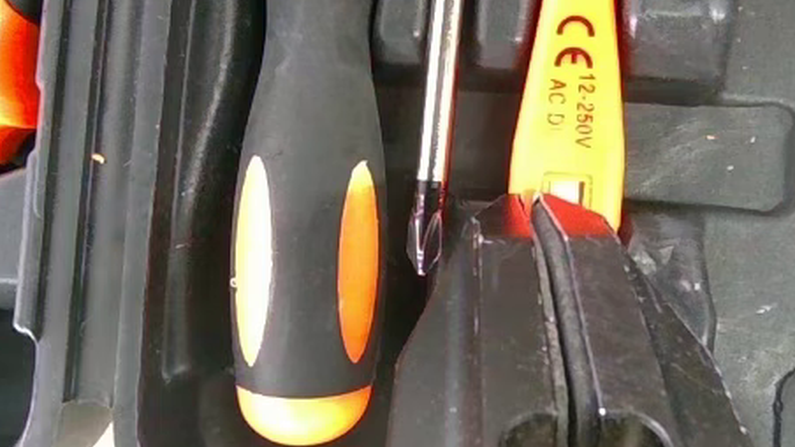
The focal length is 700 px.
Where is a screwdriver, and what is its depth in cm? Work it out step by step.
Location: (310, 212)
Edges: (253, 99), (376, 106)
Size in pixels = sqrt((376 - 253)^2 + (106 - 99)^2) = 123 px
Actual size: about 1.8 cm
Distance = focal length * actual size / size in pixels = 700 * 1.8 / 123 = 10.2 cm
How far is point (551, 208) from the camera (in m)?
0.090
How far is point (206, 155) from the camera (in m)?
0.102
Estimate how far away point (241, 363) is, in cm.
9.9
